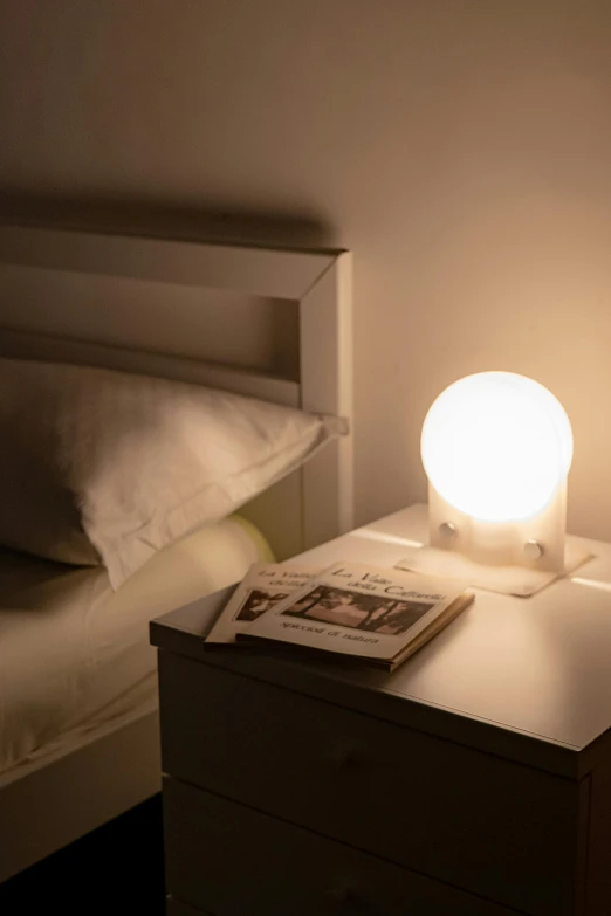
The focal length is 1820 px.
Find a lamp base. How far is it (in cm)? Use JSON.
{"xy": [491, 574], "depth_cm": 193.5}
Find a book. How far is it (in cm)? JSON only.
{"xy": [361, 614], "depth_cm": 179.1}
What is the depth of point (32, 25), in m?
2.47
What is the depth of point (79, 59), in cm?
242.9
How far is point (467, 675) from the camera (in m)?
1.71
